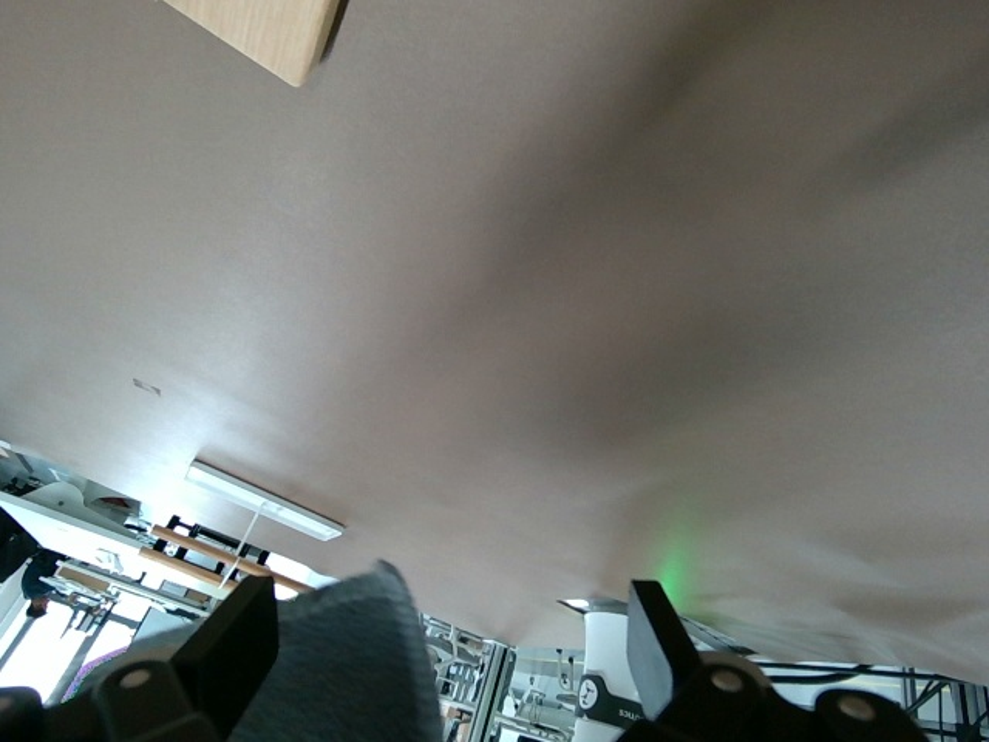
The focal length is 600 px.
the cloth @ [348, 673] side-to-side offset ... 3.0 cm left.
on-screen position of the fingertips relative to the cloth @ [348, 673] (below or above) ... Above.
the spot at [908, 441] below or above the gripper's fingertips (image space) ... Above.
